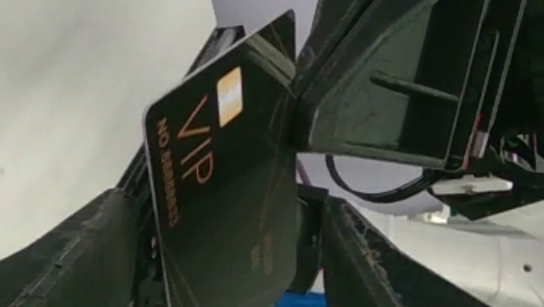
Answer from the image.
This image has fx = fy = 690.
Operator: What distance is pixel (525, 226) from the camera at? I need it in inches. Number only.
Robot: 16.4
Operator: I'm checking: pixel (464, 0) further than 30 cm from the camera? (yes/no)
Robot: No
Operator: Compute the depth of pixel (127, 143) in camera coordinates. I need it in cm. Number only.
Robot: 55.1
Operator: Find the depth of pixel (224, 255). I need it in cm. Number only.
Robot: 16.5
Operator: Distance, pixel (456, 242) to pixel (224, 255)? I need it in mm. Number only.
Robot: 407
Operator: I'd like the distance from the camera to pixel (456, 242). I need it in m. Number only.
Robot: 0.539
